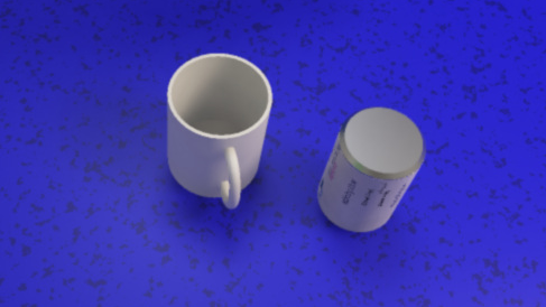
Kindly provide the distance between the mug near 218,110 and the can near 370,168. Report lengths in inches. Reply in plain English. -> 7.4 inches
What distance separates the can near 370,168 from the camera? Report lengths in inches. Reply in plain English. -> I'd estimate 23.8 inches.
Tell me how far into the scene the mug near 218,110 sits, measured from the camera. Report lengths in inches. Reply in plain English. -> Approximately 28.5 inches.
How far does the spot at 194,67 lie from the point of view of this shot? Report lengths in inches. Reply in plain English. -> Depth: 25.7 inches.
Of the spot at 274,80 and the spot at 122,241, which sits deeper in the scene? Reply in plain English. -> The spot at 274,80 is further away.
closest to cam between the spot at 243,61 and the spot at 255,35? Reply in plain English. -> The spot at 243,61 is the nearer one.
